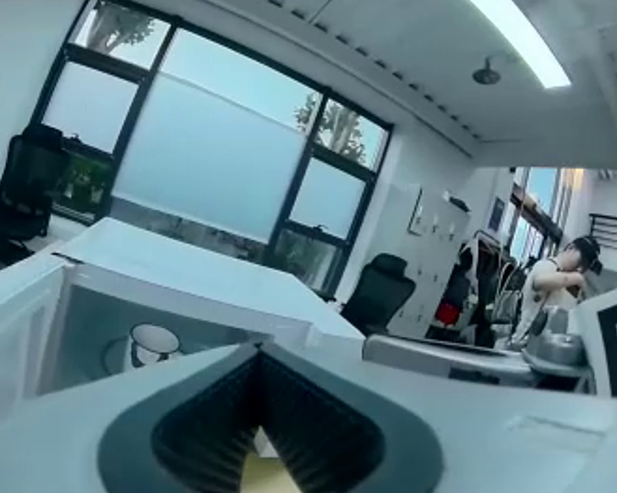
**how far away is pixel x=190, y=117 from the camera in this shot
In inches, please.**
About 90.1 in.

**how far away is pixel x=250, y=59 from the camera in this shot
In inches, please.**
About 94.4 in.

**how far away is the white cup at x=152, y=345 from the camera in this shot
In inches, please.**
About 13.9 in.

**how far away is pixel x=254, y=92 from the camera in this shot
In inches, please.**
About 98.3 in.

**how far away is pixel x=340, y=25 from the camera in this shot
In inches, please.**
About 83.7 in.

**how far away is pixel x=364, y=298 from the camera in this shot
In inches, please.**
About 94.0 in.

